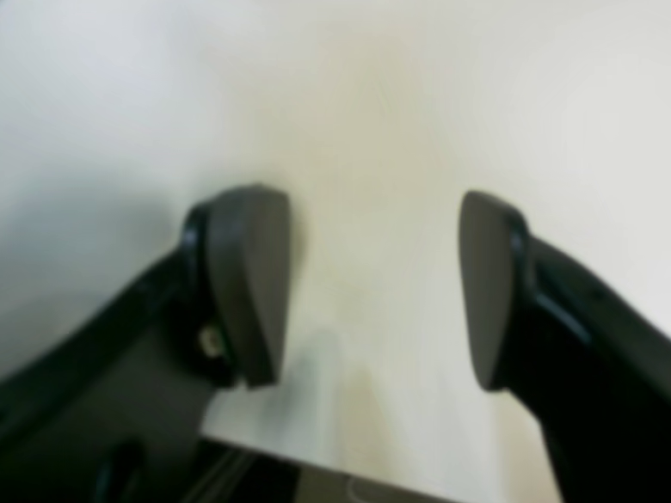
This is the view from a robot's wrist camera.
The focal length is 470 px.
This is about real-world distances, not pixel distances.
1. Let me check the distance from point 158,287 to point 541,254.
6.8 centimetres.
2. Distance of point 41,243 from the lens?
17.4 centimetres.
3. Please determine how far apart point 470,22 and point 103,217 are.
15.1 centimetres.
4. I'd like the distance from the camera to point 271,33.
17.5 centimetres.
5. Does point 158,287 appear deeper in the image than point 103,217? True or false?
False.
